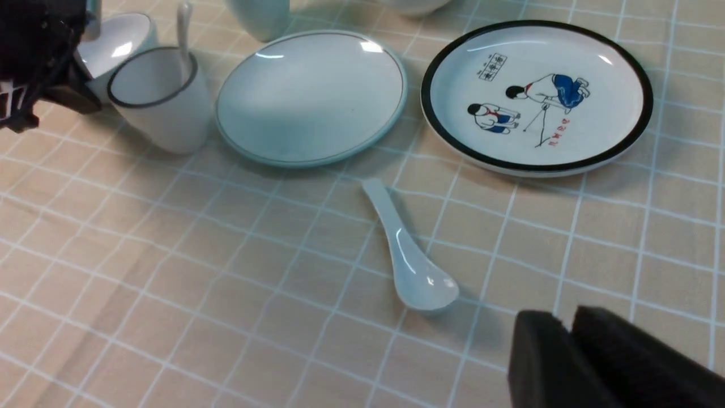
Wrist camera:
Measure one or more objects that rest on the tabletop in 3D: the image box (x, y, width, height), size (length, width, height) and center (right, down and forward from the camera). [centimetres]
white plate: [421, 21, 232, 156], [18.8, 18.5, 2.3], [15.1, -9.5, 46.1] cm
white plate: [217, 31, 191, 137], [17.3, 17.0, 1.8], [-4.6, -10.0, 49.9] cm

